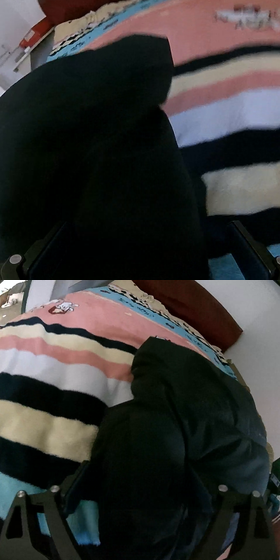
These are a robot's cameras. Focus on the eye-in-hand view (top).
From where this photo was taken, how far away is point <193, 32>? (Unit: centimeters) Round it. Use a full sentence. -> Looking through the camera, point <193, 32> is about 34cm away.
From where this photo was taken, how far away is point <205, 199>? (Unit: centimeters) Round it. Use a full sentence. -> Looking through the camera, point <205, 199> is about 15cm away.
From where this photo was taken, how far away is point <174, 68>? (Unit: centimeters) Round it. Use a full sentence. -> Looking through the camera, point <174, 68> is about 28cm away.
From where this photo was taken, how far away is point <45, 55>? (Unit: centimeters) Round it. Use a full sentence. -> Looking through the camera, point <45, 55> is about 124cm away.
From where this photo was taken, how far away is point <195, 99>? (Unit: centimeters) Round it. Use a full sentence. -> Looking through the camera, point <195, 99> is about 22cm away.
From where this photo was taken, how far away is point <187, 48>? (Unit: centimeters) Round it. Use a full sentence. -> Looking through the camera, point <187, 48> is about 30cm away.
